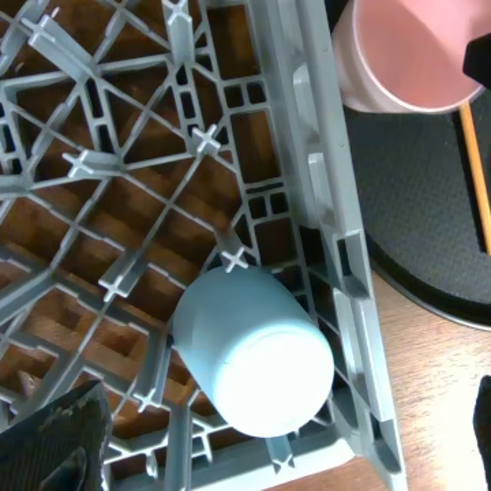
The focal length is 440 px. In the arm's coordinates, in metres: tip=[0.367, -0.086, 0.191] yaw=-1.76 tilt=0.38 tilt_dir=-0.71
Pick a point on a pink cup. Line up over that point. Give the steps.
Pink cup: pixel (401, 38)
Spot straight below the gripper: (239, 272)
Gap right in the picture ≈ 0.074 m
Gap up in the picture ≈ 0.117 m
Picture right, in the arm's axes = (cos(yaw), sin(yaw)) = (cos(-1.76), sin(-1.76)) = (-0.188, -0.982)
Picture up, in the arm's axes = (-sin(yaw), cos(yaw)) = (0.982, -0.188)
Move = gap right × picture right + gap up × picture up = 0.074 × (-0.188, -0.982) + 0.117 × (0.982, -0.188) = (0.101, -0.095) m
New position = tip + move = (0.367, -0.086) + (0.101, -0.095) = (0.468, -0.181) m
Distance to move = √(0.101² + (-0.095)²) = 0.139 m
Lined up to begin with (within 0.02 m)? 0.139 ≥ 0.02, so no
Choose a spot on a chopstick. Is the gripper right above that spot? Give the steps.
Chopstick: pixel (490, 231)
Spot straight below the gripper: (239, 272)
Gap right in the picture ≈ 0.182 m
Gap up in the picture ≈ 0.017 m
Picture right, in the arm's axes = (cos(yaw), sin(yaw)) = (cos(-1.76), sin(-1.76)) = (-0.188, -0.982)
Picture up, in the arm's axes = (-sin(yaw), cos(yaw)) = (0.982, -0.188)
Move = gap right × picture right + gap up × picture up = 0.182 × (-0.188, -0.982) + 0.017 × (0.982, -0.188) = (-0.018, -0.182) m
New position = tip + move = (0.367, -0.086) + (-0.018, -0.182) = (0.349, -0.268) m
Distance to move = √((-0.018)² + (-0.182)²) = 0.183 m
Lined up (within 0.02 m)? 0.183 ≥ 0.02, so no
